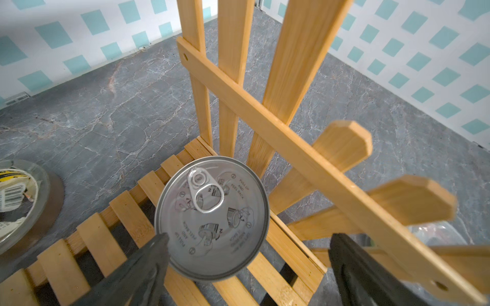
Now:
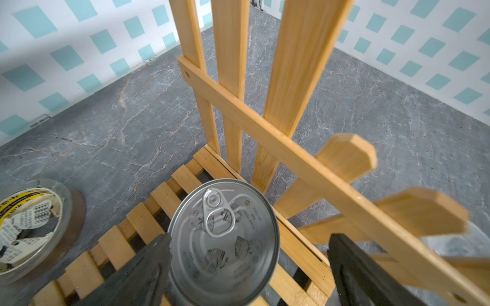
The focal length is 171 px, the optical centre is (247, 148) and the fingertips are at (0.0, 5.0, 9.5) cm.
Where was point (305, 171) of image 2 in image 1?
[301, 160]
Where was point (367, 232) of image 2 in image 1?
[358, 223]
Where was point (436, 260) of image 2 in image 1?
[423, 249]
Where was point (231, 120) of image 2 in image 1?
[228, 106]
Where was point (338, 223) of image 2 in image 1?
[328, 216]
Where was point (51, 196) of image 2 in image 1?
[26, 179]
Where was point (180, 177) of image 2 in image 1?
[169, 167]
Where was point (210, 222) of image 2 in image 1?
[199, 199]
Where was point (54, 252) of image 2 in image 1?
[25, 238]
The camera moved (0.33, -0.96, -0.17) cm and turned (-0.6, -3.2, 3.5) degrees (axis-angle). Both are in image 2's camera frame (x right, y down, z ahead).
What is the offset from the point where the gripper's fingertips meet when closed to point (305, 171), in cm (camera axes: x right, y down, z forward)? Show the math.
Match in image 1: (301, 160)
Lens distortion: small
Corrected for the turn = (301, 160) rotated by (0.6, 3.2, -3.5) degrees = (312, 155)
Parallax in y = 155 - 171 = -16 px
Pixels from centre = 155 - 148 = 7 px
Depth = (focal length * move down - pixels from centre * move ahead) / parallax = (171 * (-0.96) - 7 * (-0.17)) / (-16) = (-164.16 - (-1.19)) / (-16) = -162.97 / (-16) = 10.2 cm
Right of the camera = (x - centre x) * depth / focal length = (305 - 247) * 10.2 / 171 = 3.5 cm
Down from the camera = (y - centre y) * depth / focal length = (171 - 148) * 10.2 / 171 = 1.4 cm
From the fingertips = (right, down, depth) - fingertips = (3.5, 1.4, 10.2) - (0.0, 5.0, 9.5) = (3.5, -3.6, 0.7) cm
Would the fingertips close on that exact spot? no
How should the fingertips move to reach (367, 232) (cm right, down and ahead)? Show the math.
Match in image 1: (358, 223)
Lens distortion: small
Corrected for the turn = (358, 223) rotated by (0.6, 3.2, -3.5) degrees = (376, 216)
Parallax in y = 216 - 232 = -16 px
Pixels from centre = 216 - 148 = 68 px
Depth = (focal length * move down - pixels from centre * move ahead) / parallax = (171 * (-0.96) - 68 * (-0.17)) / (-16) = (-164.16 - (-11.56)) / (-16) = -152.6 / (-16) = 9.5 cm
Right of the camera: about 6.7 cm
Down from the camera: about 4.4 cm
From the fingertips = (right, down, depth) - fingertips = (6.7, 4.4, 9.5) - (0.0, 5.0, 9.5) = (6.7, -0.6, 0.0) cm
Would the fingertips close on that exact spot? no
